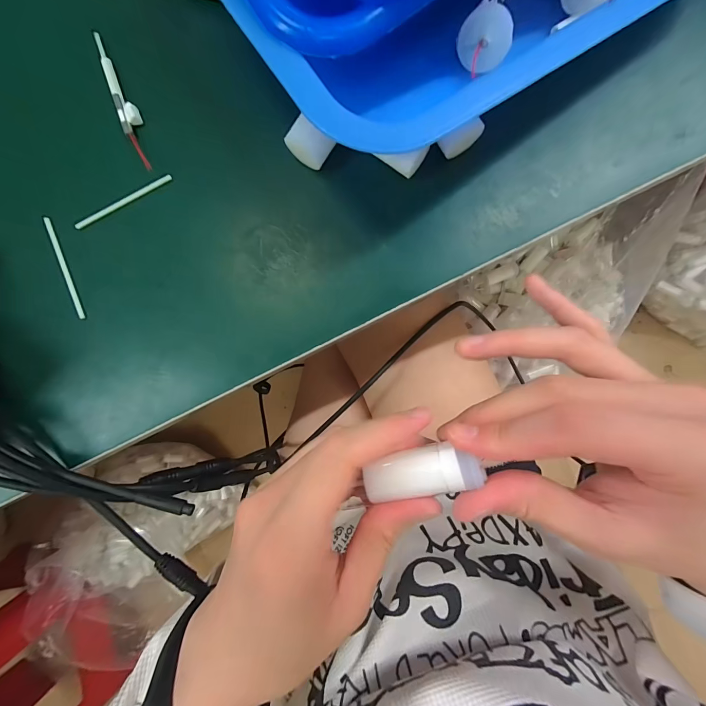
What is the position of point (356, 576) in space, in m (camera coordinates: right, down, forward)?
(0.002, 0.088, 0.131)

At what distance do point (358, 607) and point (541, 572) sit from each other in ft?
0.747

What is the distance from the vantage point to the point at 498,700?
0.165 metres

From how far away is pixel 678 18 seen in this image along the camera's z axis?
165 mm

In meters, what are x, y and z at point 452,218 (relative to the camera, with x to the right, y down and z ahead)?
(0.056, -0.076, 0.188)

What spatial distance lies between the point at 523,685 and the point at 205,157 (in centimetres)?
33.1

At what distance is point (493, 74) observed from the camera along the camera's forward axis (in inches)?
5.28

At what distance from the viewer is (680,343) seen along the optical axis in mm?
834

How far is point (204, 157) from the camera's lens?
0.189m

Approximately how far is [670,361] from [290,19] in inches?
43.40

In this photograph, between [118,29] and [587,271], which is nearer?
[118,29]

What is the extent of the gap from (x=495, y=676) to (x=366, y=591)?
0.117 meters

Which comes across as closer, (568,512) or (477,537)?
(568,512)

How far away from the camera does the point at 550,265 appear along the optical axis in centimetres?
48.8

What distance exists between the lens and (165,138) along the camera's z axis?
18.5cm

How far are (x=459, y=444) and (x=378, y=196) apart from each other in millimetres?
133

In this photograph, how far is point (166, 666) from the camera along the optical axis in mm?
150

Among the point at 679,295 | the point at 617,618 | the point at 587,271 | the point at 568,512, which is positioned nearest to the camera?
the point at 568,512

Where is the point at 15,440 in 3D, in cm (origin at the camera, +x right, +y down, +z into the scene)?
(-18.0, 4.7, 17.8)

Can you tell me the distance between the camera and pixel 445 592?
25.5 cm

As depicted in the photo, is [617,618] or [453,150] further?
[617,618]

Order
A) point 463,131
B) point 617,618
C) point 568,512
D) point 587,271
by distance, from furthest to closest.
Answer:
point 587,271 > point 617,618 > point 463,131 > point 568,512

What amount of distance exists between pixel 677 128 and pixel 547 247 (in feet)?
1.241
